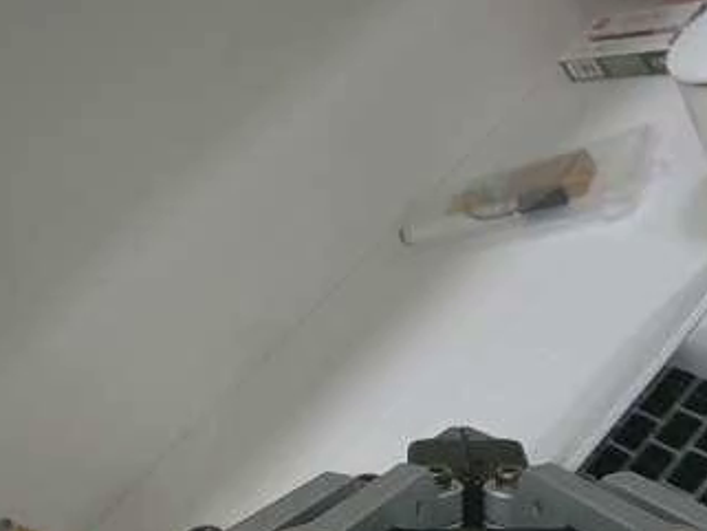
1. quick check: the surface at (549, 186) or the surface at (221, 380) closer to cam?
surface at (549, 186)
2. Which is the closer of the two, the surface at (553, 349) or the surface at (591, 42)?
surface at (553, 349)
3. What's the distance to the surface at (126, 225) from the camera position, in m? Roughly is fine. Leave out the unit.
0.61
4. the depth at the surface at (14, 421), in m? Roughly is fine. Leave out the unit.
0.61
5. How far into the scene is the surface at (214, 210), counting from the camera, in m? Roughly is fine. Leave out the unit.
0.64
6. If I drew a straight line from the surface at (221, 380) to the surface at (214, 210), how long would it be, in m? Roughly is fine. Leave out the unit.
0.13
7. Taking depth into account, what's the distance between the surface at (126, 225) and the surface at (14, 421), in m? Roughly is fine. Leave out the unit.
0.15
